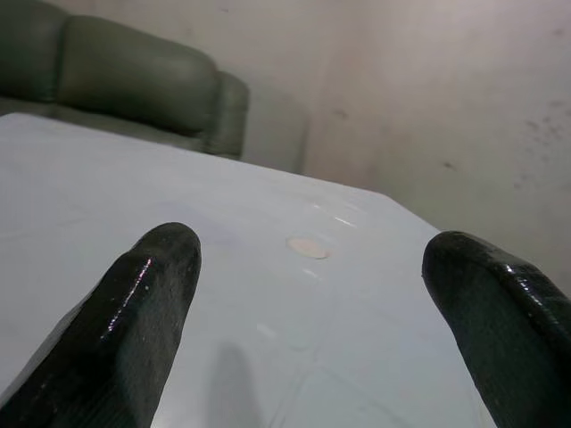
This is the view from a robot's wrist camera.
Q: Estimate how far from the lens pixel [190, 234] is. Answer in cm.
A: 9.8
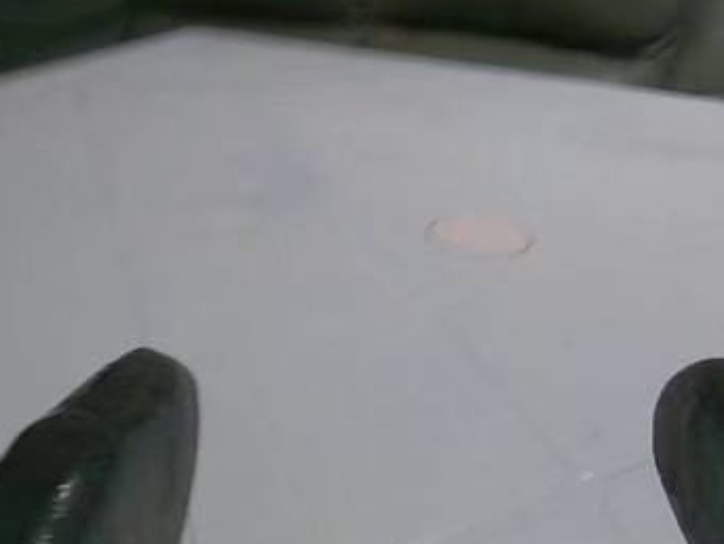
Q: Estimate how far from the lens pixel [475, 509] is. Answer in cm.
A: 23.1
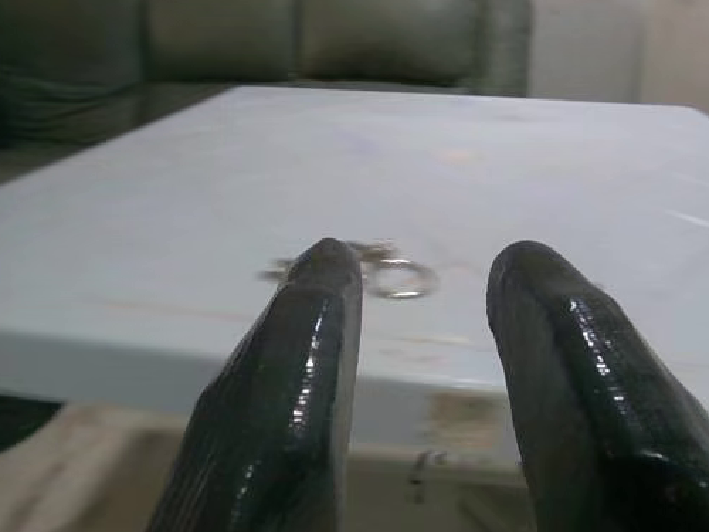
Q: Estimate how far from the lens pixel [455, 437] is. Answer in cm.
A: 24.7
